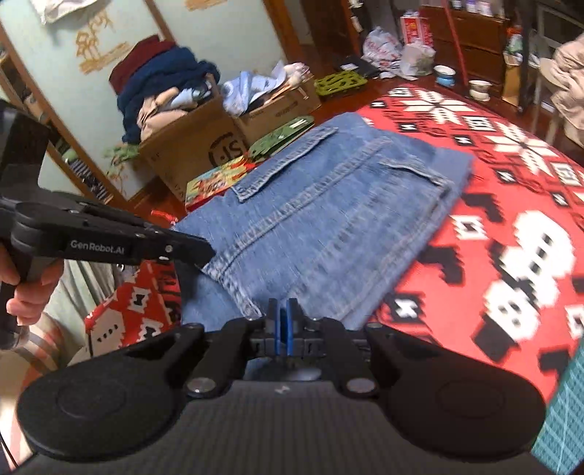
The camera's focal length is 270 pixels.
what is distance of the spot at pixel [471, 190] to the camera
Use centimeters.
18.8
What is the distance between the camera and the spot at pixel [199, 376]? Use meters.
0.057
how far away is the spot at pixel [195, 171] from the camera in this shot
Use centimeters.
116.6
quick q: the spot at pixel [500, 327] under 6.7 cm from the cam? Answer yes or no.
No.
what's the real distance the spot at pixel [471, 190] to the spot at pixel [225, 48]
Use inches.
63.4
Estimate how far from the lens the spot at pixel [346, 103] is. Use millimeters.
1241
